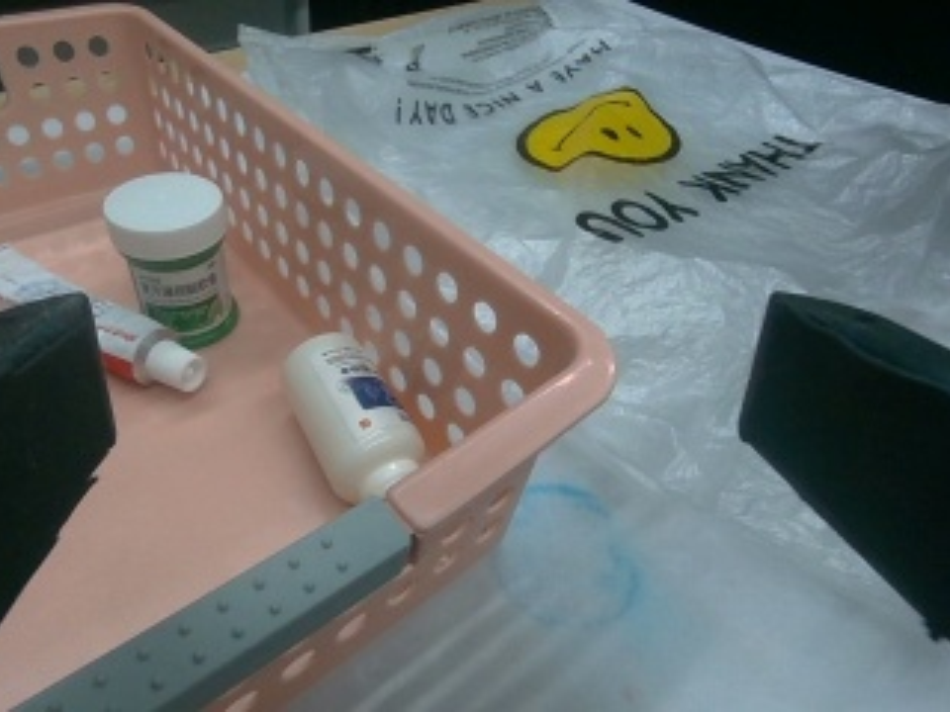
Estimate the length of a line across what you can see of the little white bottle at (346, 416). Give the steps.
Real size ≈ 3.0 cm
Opposite edges: (305, 437), (393, 393)
Apparent size = √((393 - 305)² + (437 - 393)²) = 98 px
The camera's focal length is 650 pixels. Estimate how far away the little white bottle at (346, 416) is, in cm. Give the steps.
Distance from the camera = focal length · real size / apparent size = 650 · 3.0 / 98 = 19.9 cm
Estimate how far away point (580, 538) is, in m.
0.201
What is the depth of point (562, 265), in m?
0.301
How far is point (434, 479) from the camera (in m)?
0.114
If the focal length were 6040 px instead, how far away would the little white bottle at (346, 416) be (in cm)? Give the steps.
Distance from the camera = focal length · real size / apparent size = 6040 · 3.0 / 98 = 184.9 cm
